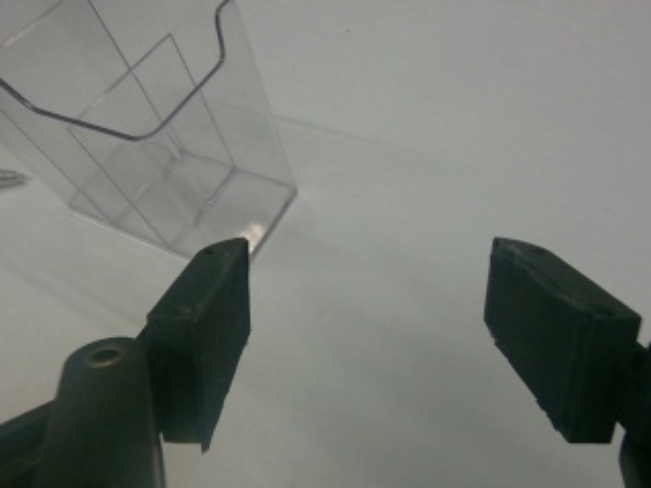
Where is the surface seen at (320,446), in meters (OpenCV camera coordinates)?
(-0.002, 0.073, 0.158)

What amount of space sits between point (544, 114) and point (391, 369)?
0.157 meters

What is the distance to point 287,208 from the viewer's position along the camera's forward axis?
0.732 feet

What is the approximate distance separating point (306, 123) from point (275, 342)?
13.4 cm

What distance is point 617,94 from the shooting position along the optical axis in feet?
0.741

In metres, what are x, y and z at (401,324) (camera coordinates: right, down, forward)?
(0.031, 0.033, 0.178)

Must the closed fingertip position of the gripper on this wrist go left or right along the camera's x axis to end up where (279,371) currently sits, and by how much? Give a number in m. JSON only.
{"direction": "left", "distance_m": 0.028}

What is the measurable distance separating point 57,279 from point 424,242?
0.609ft

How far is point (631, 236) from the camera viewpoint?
18.2cm

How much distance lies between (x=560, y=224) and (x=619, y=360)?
5.38 inches

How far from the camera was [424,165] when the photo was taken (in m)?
0.223

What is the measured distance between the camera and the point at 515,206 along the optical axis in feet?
0.656

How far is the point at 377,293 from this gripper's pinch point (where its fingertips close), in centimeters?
7.7

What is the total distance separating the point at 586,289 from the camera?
0.075 m

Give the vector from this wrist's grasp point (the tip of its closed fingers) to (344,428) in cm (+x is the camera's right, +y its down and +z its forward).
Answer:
(-0.3, 5.8, 4.7)

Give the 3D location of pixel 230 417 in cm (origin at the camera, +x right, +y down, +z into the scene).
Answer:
(-3.6, 6.7, 16.9)

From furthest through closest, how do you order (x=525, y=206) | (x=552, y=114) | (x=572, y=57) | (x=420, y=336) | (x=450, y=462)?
(x=572, y=57), (x=552, y=114), (x=525, y=206), (x=420, y=336), (x=450, y=462)

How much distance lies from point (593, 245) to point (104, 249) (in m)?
0.233

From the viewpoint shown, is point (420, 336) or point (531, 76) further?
point (531, 76)

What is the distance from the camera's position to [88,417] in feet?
0.178

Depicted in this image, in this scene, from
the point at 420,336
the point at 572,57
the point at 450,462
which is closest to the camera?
the point at 450,462

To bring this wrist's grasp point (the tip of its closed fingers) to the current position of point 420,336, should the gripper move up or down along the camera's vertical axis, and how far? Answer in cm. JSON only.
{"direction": "down", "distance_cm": 2.8}

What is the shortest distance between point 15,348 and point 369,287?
0.554 feet

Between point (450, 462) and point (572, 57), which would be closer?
point (450, 462)

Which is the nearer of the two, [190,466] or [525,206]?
[190,466]

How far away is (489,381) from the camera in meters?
0.160

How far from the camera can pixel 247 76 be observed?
0.582 feet
